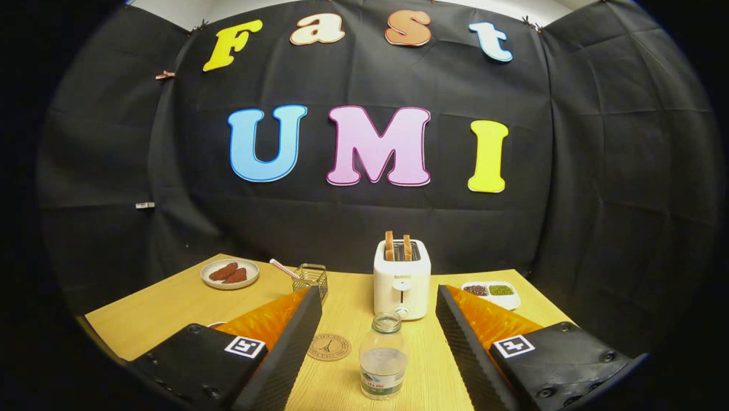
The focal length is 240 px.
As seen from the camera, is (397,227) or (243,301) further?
(397,227)

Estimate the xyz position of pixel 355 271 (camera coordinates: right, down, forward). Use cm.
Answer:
(-3.5, 27.0, 82.2)

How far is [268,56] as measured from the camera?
29.63 inches

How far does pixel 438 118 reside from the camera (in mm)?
740

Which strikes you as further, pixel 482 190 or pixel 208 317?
pixel 482 190

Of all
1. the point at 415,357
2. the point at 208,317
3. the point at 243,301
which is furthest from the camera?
the point at 243,301

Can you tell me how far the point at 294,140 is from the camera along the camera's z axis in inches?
30.74

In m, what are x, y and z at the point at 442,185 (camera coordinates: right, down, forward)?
(0.261, -0.076, 0.765)

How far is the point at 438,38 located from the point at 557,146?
2.296ft

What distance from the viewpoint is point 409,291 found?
0.449 meters

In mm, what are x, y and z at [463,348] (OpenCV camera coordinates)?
(43, 75, 82)

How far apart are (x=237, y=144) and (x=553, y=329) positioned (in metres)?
0.990

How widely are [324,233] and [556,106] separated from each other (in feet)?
3.669

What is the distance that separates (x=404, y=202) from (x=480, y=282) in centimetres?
38.3

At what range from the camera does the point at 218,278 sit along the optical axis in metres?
0.605

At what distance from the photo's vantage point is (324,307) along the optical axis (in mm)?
522

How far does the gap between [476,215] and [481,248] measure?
143 mm

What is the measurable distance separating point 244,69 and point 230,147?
1.323ft

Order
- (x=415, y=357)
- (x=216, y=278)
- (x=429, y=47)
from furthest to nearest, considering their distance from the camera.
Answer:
(x=429, y=47)
(x=216, y=278)
(x=415, y=357)

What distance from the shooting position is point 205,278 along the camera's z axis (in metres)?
0.590

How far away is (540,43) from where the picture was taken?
2.084 ft

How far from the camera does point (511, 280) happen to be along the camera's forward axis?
2.024 ft

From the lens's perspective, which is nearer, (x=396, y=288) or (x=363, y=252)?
(x=396, y=288)
